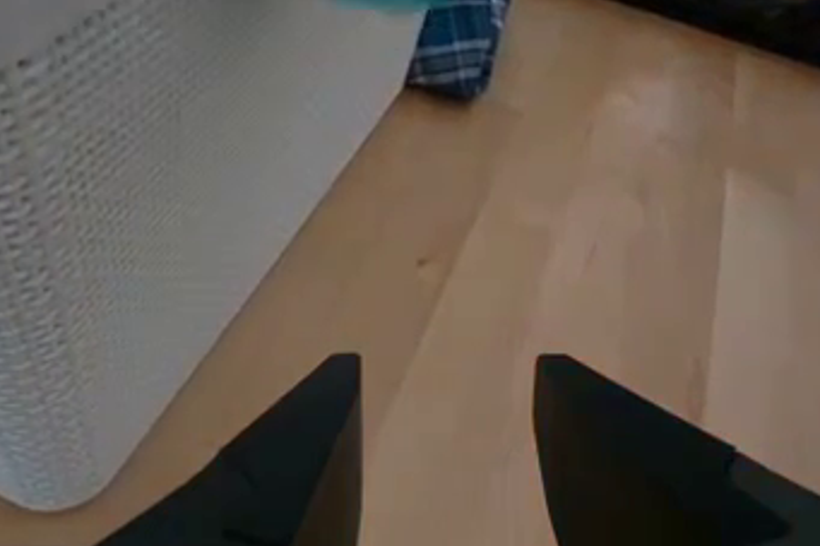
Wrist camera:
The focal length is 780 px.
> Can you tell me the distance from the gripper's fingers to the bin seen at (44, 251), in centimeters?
11.6
